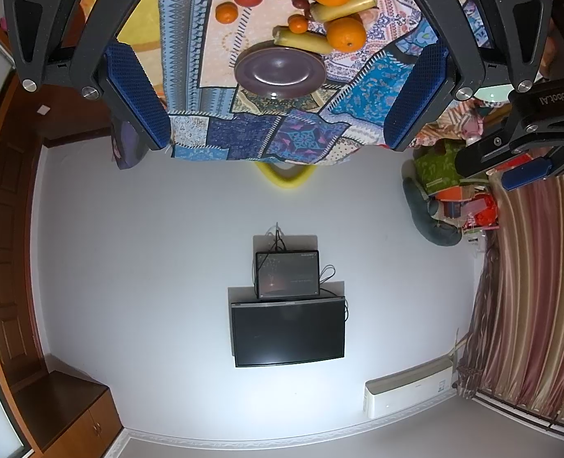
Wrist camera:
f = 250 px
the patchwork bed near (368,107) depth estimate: 0.6 meters
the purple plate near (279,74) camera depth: 0.5 meters
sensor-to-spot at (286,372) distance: 1.6 meters
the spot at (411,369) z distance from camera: 1.7 meters
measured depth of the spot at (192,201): 1.6 meters
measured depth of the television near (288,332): 1.5 meters
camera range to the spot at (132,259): 1.5 meters
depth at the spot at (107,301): 1.4 meters
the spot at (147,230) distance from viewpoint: 1.5 meters
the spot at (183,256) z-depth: 1.5 meters
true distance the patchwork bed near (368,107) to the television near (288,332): 1.4 meters
